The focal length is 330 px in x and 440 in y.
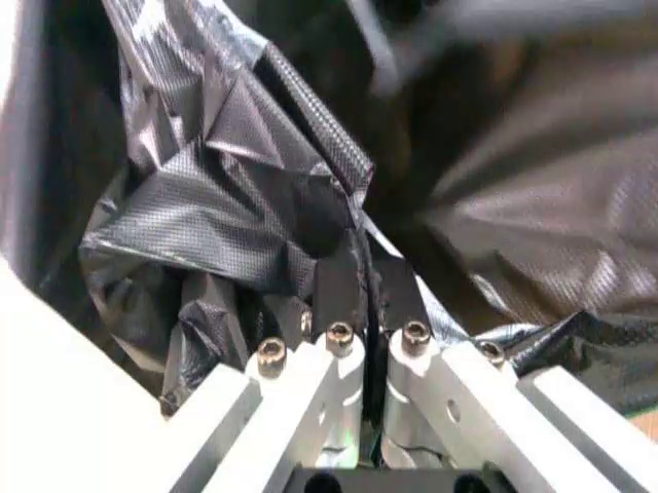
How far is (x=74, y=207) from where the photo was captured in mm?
170
